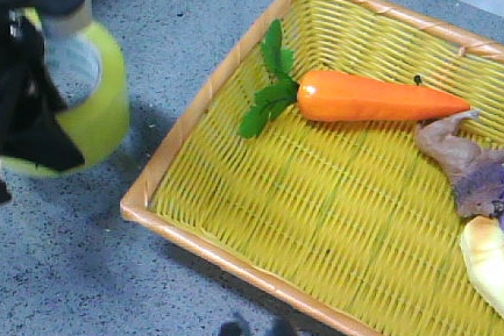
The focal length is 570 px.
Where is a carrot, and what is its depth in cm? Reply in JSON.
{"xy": [331, 94], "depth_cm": 45.0}
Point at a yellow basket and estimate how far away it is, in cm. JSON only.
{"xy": [333, 216], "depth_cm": 43.2}
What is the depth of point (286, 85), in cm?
44.9
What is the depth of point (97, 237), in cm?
41.4
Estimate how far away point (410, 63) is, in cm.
48.5
